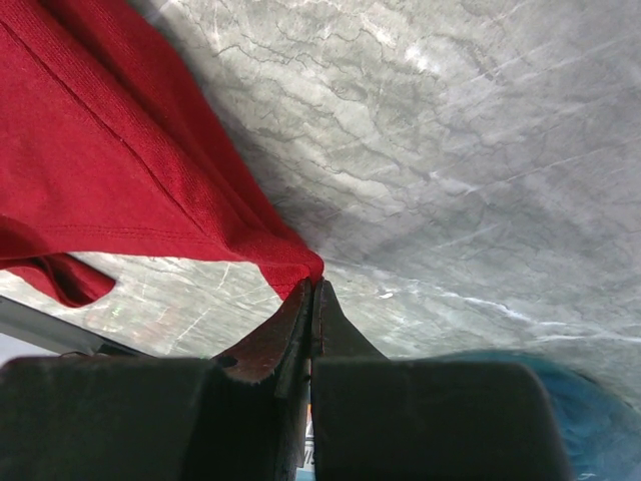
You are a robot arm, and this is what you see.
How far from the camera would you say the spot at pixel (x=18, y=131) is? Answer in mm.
153 mm
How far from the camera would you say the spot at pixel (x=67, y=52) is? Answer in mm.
112 mm
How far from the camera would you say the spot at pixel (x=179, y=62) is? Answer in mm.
117 mm
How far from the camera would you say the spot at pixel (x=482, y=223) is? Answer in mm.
149 mm
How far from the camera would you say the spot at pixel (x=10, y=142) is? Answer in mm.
160 mm
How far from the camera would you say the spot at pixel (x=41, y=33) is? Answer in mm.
109 mm
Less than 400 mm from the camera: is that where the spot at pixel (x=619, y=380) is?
yes
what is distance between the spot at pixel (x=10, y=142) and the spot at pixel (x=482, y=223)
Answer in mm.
192 mm
